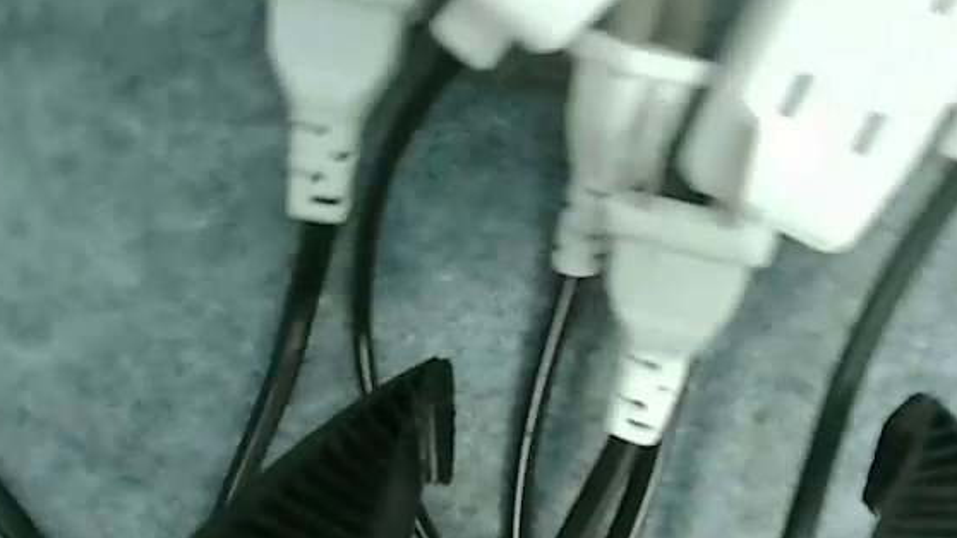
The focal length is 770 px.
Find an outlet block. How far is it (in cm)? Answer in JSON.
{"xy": [849, 53], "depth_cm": 10.6}
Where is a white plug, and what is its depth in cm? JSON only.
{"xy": [656, 278], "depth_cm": 11.4}
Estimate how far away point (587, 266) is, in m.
0.126
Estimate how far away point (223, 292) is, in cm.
13.3
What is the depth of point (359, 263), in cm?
12.9
